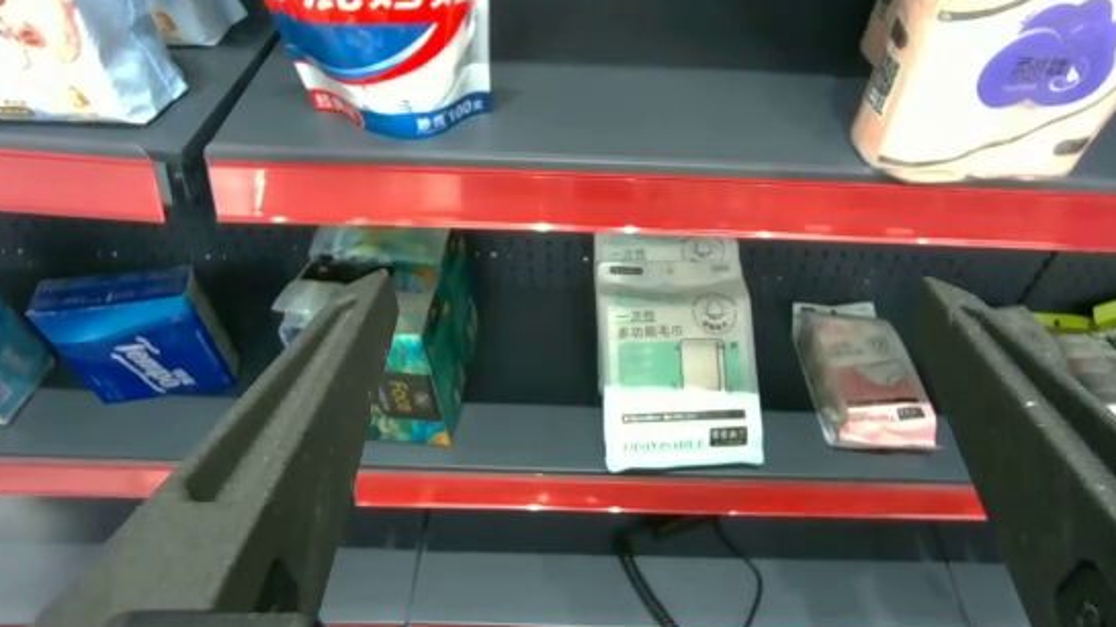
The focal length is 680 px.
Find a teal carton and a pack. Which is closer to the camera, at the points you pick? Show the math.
Teal carton: pixel (1, 355), depth ≈ 70.6 cm
Pack: pixel (377, 9), depth ≈ 39.0 cm
Depths: 39.0 < 70.6
Answer: pack
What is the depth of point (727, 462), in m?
0.703
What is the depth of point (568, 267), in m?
0.843
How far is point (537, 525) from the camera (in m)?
1.023
